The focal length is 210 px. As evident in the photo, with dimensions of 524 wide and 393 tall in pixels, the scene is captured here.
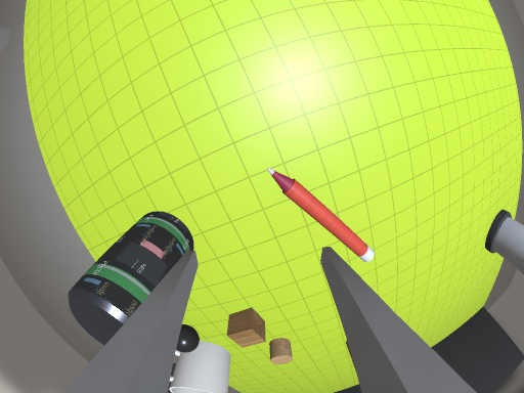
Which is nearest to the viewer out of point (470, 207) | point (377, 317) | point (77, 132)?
point (377, 317)

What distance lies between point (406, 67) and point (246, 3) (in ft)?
0.544

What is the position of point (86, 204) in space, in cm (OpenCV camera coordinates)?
(-20.7, 0.9, 18.4)

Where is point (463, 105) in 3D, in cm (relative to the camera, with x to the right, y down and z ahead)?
(25.0, -11.3, 15.5)

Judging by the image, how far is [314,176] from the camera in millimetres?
182

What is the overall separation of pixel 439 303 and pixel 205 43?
547 mm

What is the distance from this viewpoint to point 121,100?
0.498 feet

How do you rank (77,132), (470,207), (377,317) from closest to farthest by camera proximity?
(377,317)
(77,132)
(470,207)

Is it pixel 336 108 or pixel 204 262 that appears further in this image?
pixel 204 262

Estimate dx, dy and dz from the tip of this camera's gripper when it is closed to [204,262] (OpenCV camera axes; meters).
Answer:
(-0.060, 0.039, 0.104)

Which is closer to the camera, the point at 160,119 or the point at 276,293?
the point at 160,119

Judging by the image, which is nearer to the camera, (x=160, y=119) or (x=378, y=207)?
(x=160, y=119)

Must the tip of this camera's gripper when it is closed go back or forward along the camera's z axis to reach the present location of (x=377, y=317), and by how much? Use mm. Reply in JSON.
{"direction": "back", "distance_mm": 53}

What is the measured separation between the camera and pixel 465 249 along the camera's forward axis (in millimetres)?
228

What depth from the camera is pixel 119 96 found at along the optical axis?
15.0cm

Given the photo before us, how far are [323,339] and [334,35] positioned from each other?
39.3cm

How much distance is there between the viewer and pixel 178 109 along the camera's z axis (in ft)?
0.521

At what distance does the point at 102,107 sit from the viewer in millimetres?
152

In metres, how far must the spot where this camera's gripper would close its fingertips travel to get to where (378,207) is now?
0.152

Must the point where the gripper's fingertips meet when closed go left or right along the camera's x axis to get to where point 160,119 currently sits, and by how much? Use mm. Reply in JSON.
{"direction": "left", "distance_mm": 89}

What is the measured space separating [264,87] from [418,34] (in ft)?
0.623

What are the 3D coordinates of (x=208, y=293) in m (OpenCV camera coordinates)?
(-0.064, 0.117, 0.225)

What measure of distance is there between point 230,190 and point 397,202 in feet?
0.574

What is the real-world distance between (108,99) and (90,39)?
8.6 cm

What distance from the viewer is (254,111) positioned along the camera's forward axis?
0.532 ft

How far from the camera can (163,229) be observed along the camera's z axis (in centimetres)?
16.0

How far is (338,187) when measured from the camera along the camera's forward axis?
0.186m
